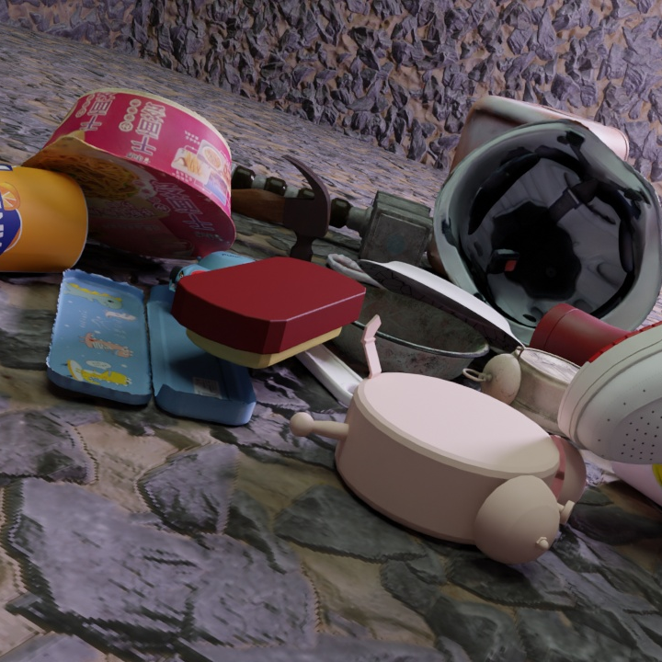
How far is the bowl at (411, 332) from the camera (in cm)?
74.3
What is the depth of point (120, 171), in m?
0.680
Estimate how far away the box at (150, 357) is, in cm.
58.4
